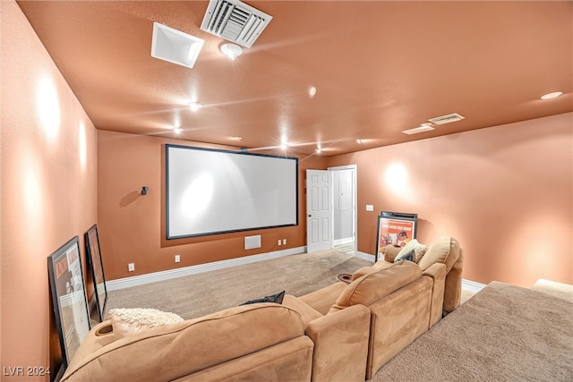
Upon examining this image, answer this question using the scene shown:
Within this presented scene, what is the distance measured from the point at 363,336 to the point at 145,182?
3.81 meters

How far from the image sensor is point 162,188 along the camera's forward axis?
393 centimetres

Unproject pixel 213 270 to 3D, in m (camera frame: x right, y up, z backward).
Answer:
(-1.40, -1.53, -4.38)

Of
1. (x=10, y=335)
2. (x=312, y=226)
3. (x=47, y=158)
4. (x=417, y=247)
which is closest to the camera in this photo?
(x=10, y=335)

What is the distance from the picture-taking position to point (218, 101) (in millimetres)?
2340

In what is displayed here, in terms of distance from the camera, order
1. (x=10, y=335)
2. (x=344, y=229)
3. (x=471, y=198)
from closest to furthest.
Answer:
(x=10, y=335), (x=471, y=198), (x=344, y=229)

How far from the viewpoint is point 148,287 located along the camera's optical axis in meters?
3.63

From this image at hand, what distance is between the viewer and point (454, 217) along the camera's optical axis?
3744 mm

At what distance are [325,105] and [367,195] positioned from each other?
3202mm

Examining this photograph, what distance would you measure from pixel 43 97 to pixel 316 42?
1720 millimetres

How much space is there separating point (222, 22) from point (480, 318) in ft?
10.4

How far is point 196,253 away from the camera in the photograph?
425 centimetres

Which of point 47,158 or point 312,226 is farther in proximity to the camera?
point 312,226

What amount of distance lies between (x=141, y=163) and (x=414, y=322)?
13.7 ft

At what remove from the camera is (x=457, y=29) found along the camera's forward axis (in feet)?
4.30

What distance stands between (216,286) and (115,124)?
2.80 metres

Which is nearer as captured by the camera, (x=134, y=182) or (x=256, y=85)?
(x=256, y=85)

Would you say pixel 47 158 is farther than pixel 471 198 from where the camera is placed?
No

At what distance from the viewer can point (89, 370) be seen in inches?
31.7

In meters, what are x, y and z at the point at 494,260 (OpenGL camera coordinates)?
(3.03, -1.02, -3.32)

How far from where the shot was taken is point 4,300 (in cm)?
98

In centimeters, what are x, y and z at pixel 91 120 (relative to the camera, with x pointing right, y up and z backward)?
(-250, 91, -293)

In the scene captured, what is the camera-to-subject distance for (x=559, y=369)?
61.6 inches
